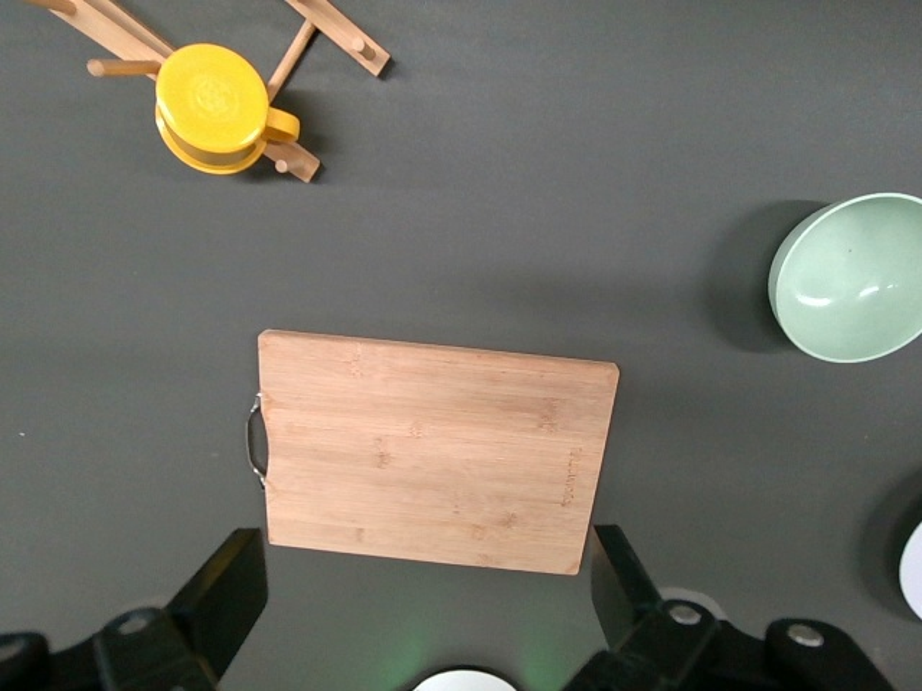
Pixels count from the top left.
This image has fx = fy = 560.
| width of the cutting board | 32.4 cm |
